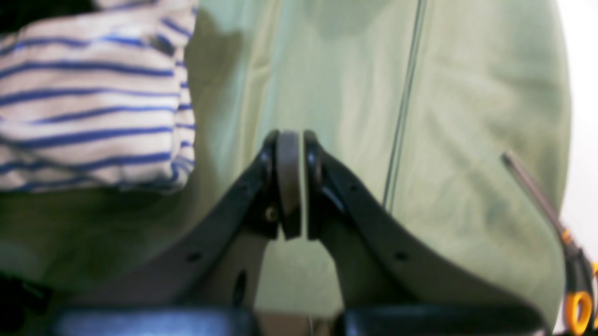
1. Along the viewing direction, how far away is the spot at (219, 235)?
Estimated at 6.5 centimetres.
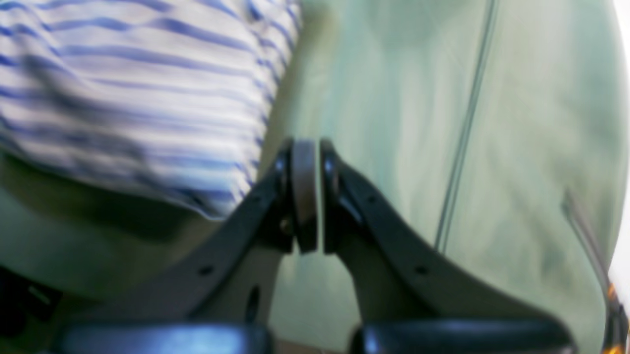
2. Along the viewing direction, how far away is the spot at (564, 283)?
Estimated at 23.3 centimetres.
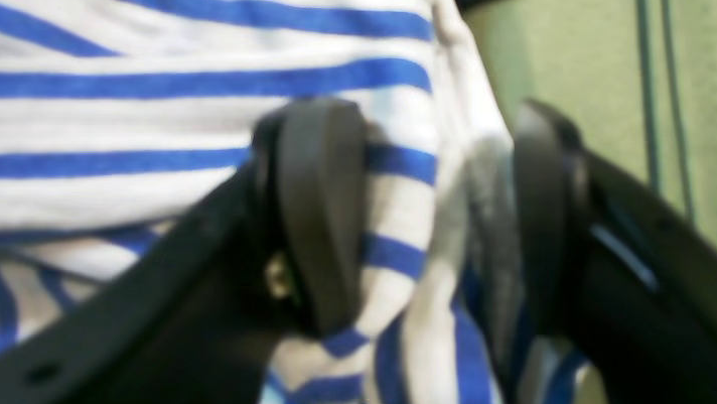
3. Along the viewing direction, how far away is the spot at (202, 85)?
Estimated at 11.4 centimetres.
